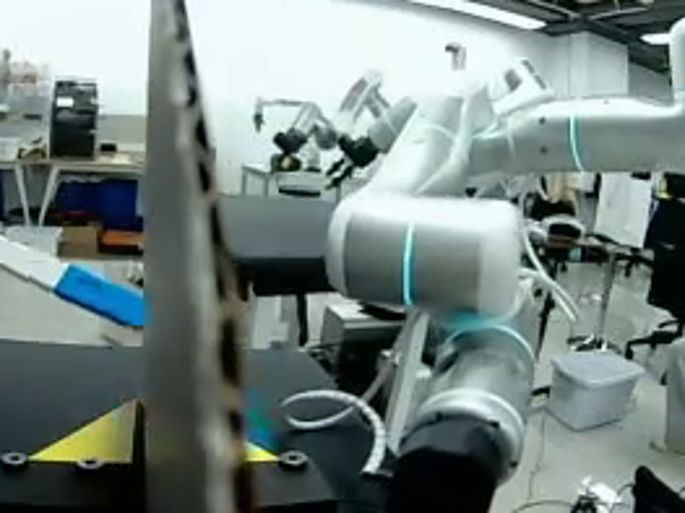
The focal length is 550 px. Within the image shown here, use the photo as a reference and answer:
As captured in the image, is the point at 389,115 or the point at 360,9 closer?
the point at 389,115

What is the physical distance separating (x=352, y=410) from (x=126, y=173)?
3910 mm

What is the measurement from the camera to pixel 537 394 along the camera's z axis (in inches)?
97.20

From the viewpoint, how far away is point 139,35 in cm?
422.2

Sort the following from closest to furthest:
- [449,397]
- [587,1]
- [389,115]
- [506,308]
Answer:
[449,397] < [506,308] < [389,115] < [587,1]

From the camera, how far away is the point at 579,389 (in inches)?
87.22

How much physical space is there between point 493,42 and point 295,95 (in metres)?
2.56

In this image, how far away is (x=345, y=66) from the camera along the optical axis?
504.1 centimetres

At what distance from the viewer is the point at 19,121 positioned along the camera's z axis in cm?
390.8

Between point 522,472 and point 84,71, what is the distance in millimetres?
4309

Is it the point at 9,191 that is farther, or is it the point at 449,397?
the point at 9,191

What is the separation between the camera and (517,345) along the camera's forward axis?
466 millimetres

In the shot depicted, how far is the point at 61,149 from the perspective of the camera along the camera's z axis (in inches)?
148.20

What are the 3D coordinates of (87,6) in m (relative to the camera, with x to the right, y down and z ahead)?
(-2.090, -2.177, 4.000)

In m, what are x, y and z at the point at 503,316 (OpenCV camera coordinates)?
(0.147, 0.054, 0.477)

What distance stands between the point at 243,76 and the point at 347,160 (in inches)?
134.43

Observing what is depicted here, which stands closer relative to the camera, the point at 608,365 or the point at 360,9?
the point at 608,365

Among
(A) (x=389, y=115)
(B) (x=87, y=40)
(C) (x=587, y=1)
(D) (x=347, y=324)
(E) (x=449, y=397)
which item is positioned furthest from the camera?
(C) (x=587, y=1)

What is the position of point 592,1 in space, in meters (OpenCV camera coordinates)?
(2.828, -2.454, 4.921)

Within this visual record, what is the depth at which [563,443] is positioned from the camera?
2089 millimetres

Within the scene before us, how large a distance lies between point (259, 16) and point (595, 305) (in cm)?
387.1

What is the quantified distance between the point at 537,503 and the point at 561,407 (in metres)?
0.70

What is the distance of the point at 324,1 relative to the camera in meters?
4.88
